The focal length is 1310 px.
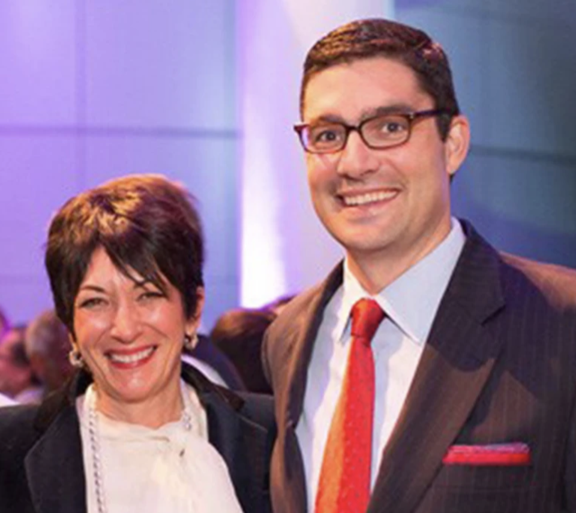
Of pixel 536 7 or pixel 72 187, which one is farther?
pixel 72 187

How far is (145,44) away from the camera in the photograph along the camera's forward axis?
8.95 metres

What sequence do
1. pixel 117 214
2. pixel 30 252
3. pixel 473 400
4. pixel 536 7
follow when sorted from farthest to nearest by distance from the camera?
pixel 30 252 → pixel 536 7 → pixel 117 214 → pixel 473 400

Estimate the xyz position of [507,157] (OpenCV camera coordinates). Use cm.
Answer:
(95, -43, 570)

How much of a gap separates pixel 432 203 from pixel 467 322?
9.6 inches

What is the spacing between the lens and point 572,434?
7.38 feet

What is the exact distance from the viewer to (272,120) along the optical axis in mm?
6227

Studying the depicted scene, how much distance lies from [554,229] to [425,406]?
365 cm

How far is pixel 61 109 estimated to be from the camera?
29.8ft

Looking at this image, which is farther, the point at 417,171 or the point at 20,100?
the point at 20,100

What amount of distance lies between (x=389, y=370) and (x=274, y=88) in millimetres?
3803

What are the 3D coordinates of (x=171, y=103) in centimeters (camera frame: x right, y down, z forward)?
(-81, -106, 905)

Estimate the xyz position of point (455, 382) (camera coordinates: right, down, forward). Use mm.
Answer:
(303, 228, 2377)

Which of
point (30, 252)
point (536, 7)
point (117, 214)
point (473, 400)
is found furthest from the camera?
point (30, 252)

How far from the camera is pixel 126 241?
2.71 m

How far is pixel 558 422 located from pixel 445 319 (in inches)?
11.8

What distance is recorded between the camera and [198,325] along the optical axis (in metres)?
2.89

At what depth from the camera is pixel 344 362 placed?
8.41 feet

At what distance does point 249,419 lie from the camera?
2.89 metres

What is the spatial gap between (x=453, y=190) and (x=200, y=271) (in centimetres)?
321

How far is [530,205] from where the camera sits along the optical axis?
5.93 m

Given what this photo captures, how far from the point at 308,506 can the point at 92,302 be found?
64cm
